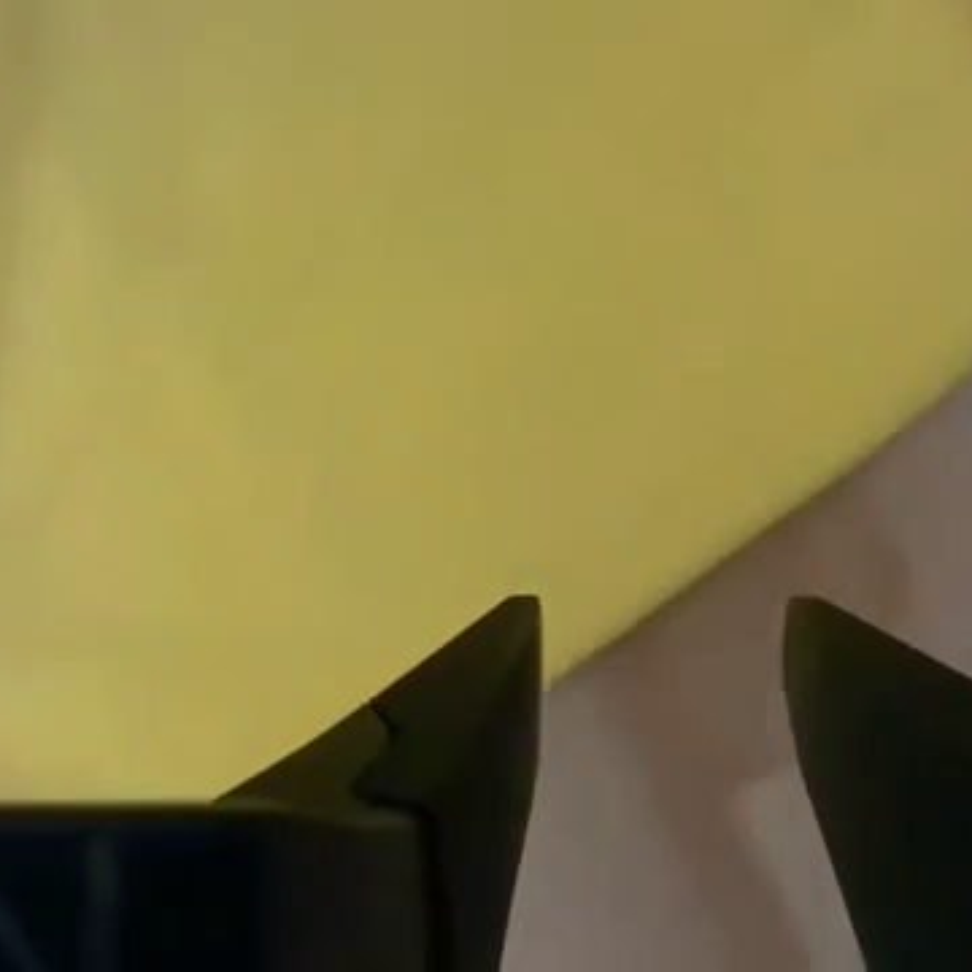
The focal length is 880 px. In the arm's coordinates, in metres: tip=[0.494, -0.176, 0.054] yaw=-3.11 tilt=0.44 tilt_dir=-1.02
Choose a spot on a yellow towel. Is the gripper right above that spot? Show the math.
Yellow towel: pixel (352, 352)
Going straight down, the gripper lands at: (721, 606)
Error right in the image ≈ -0.071 m
Error up in the image ≈ 0.049 m
Image right, in the arm's axes = (cos(yaw), sin(yaw)) = (cos(-3.11), sin(-3.11)) = (-1.000, -0.032)
Image up, in the arm's axes = (-sin(yaw), cos(yaw)) = (0.032, -1.000)
Move = error right × image right + error up × image up = -0.071 × (-1.000, -0.032) + 0.049 × (0.032, -1.000) = (0.073, -0.047) m
Goal = tip + move = (0.494, -0.176) + (0.073, -0.047) = (0.567, -0.223) m
Distance to move = √(0.073² + (-0.047)²) = 0.087 m
Lined up (within 0.02 m)? 0.087 ≥ 0.02, so no
